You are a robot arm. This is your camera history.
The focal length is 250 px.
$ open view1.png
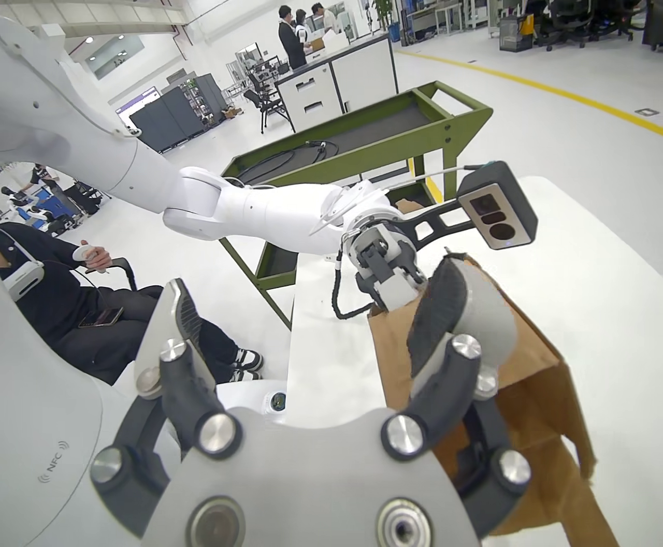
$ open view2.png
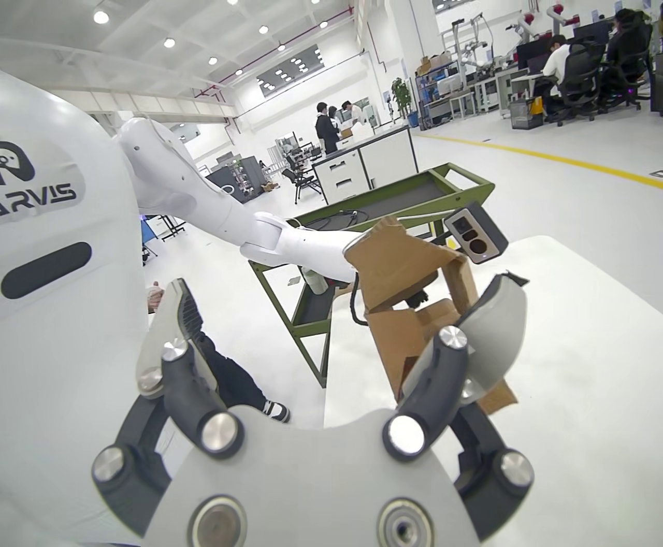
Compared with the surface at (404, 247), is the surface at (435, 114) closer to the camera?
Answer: no
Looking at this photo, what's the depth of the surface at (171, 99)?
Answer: 4.91 m
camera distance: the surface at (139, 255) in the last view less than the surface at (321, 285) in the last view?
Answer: yes
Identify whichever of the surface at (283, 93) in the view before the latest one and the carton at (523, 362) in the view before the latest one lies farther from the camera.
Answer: the surface at (283, 93) in the view before the latest one
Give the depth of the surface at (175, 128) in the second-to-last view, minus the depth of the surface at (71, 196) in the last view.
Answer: 3.90 m
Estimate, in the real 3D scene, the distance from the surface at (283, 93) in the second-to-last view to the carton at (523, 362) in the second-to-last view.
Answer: 1.68 m
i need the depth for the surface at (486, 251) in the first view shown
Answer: 0.45 m
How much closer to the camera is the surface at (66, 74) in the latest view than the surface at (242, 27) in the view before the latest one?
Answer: 1.30 m
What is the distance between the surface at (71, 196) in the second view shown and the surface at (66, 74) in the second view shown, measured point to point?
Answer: 5.63 m
